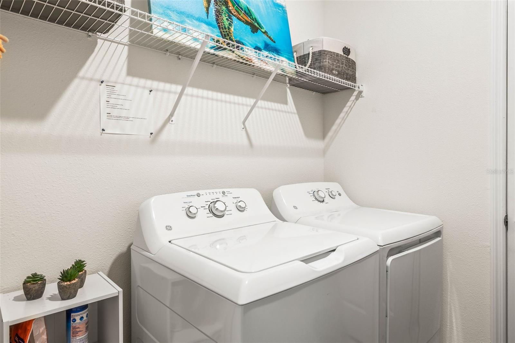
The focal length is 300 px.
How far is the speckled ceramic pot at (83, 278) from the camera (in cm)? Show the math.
Opposite edges: (84, 270), (80, 288)
Actual size ≈ 6.1 cm
Apparent size = sqrt((84 - 80)^2 + (288 - 270)^2) = 18 px
Distance from the camera = focal length * actual size / apparent size = 300 * 6.1 / 18 = 101.7 cm
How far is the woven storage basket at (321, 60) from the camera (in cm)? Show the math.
Opposite edges: (292, 46), (356, 68)
Actual size ≈ 38.7 cm
Apparent size = sqrt((356 - 292)^2 + (68 - 46)^2) = 68 px
Distance from the camera = focal length * actual size / apparent size = 300 * 38.7 / 68 = 170.7 cm
